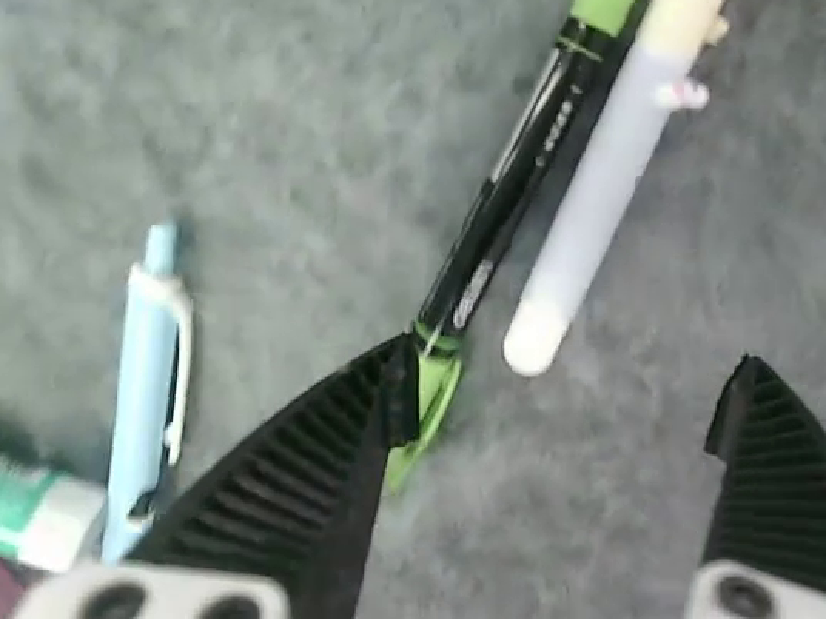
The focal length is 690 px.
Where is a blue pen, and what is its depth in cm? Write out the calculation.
Position in the image: (156, 358)
Edges: (117, 390), (186, 397)
Apparent span = √((186 − 117)² + (397 − 390)²) = 69 px
True span ≈ 1.5 cm
Distance from the camera = focal length × true span / apparent span = 690 × 1.5 / 69 = 15.0 cm
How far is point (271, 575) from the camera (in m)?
0.08
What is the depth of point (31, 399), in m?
0.17
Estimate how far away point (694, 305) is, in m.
0.16
